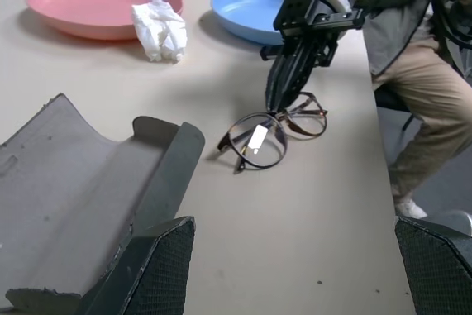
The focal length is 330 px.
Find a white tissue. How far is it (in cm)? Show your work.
Pixel: (160, 28)
Opposite edges: (138, 37), (184, 26)
Size in the image = √((184 − 138)² + (37 − 26)²) = 47 px
True size ≈ 5.6 cm
Distance = focal length × true size / size in the image = 330 × 5.6 / 47 = 39.3 cm
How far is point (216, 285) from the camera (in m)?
0.196
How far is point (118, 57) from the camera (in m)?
0.378
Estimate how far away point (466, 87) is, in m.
0.950
